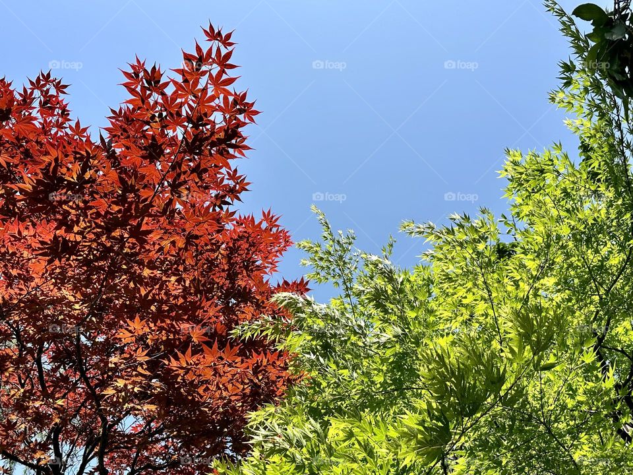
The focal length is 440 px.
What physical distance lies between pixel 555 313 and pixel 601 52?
2644mm

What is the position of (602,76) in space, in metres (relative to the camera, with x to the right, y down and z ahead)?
(2.53, -1.42, 3.92)

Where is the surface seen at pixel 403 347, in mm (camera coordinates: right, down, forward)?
(622, 788, 3184)

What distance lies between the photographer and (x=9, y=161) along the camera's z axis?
4.96m

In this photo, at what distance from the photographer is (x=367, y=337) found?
11.4ft

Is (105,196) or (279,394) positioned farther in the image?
(279,394)

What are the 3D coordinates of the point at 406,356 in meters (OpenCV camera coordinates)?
(0.65, 0.86, 3.21)

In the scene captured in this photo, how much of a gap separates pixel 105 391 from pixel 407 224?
3.63 m

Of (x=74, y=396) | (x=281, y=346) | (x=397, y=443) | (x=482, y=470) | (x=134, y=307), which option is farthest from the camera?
(x=74, y=396)

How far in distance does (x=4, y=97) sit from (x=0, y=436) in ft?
12.6

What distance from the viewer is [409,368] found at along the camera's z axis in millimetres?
3121

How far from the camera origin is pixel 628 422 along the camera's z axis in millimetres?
3789

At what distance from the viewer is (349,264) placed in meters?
4.93

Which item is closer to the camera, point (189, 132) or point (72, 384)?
point (189, 132)

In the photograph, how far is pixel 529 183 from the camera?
18.3 ft

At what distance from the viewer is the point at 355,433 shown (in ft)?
6.93

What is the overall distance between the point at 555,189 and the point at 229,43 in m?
4.01

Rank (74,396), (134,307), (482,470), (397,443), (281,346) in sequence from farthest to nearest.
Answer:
(74,396) > (134,307) > (281,346) > (482,470) > (397,443)

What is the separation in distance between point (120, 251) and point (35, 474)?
11.6ft

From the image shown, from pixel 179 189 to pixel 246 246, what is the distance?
5.54 feet

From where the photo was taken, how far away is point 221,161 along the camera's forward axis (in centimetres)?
475

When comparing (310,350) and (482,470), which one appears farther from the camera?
(310,350)

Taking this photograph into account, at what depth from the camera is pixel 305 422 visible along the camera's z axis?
3.17m
